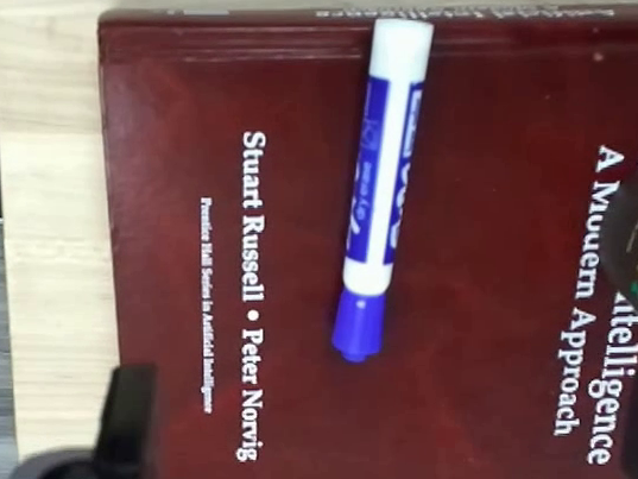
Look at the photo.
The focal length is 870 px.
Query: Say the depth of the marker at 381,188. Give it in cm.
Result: It's 30.0 cm away.
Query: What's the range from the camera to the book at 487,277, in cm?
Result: About 33.6 cm from the camera.
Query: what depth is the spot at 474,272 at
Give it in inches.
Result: 13.2 in from the camera.
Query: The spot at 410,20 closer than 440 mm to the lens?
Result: yep
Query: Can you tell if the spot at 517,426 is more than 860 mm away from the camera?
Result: nope
